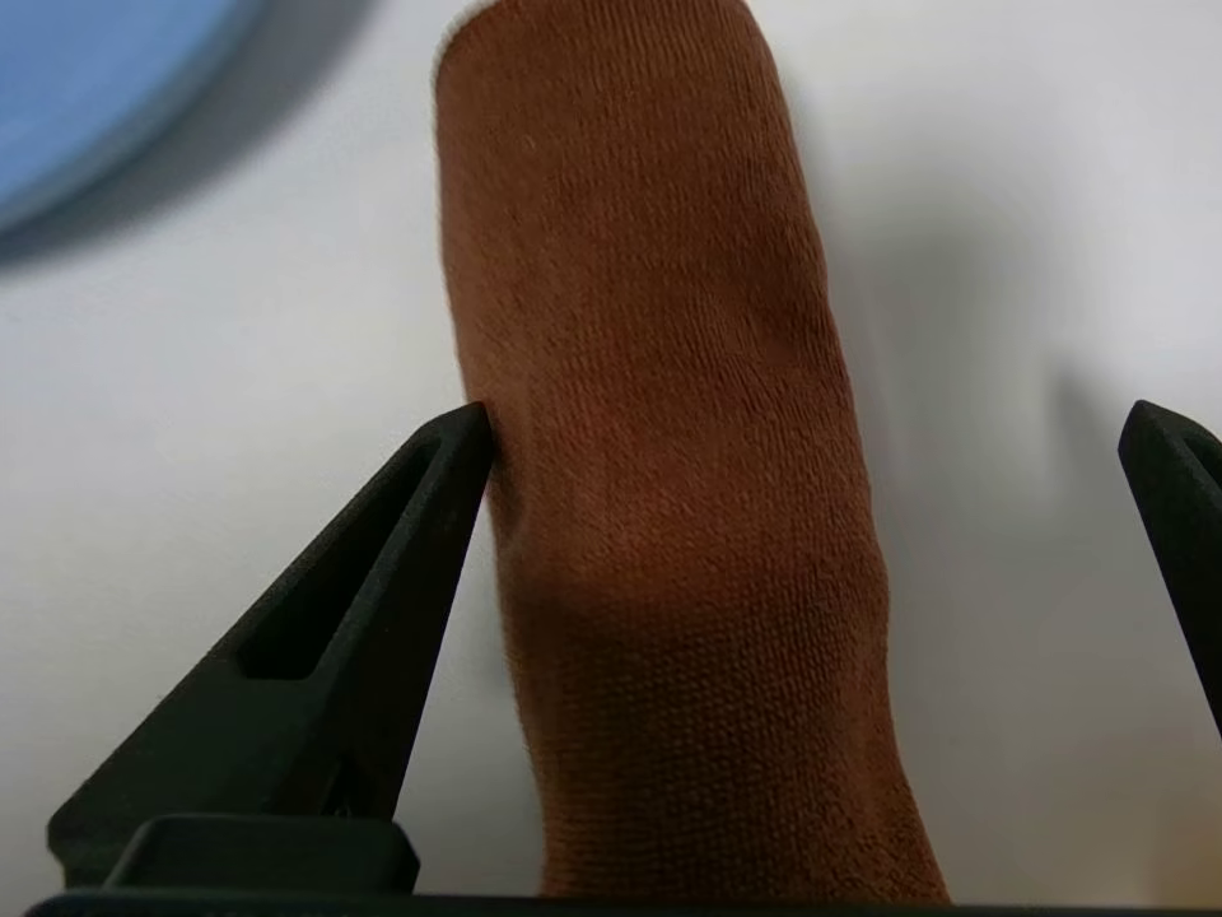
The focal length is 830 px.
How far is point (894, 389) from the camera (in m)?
0.182
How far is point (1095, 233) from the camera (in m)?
0.198
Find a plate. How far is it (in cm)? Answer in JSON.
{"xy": [26, 88], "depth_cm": 15.3}
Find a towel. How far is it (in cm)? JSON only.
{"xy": [662, 446], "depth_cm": 11.4}
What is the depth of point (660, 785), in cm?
10.3
